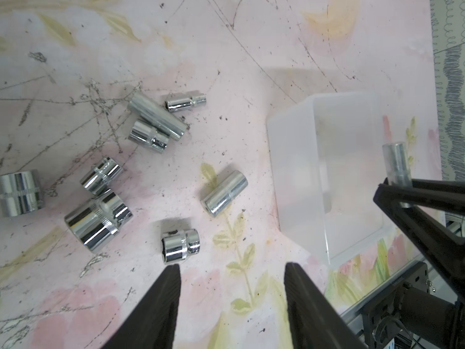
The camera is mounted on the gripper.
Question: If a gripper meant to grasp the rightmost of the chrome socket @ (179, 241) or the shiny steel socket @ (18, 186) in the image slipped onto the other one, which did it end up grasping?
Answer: the shiny steel socket

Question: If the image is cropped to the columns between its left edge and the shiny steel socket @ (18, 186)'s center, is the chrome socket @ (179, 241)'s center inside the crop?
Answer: no

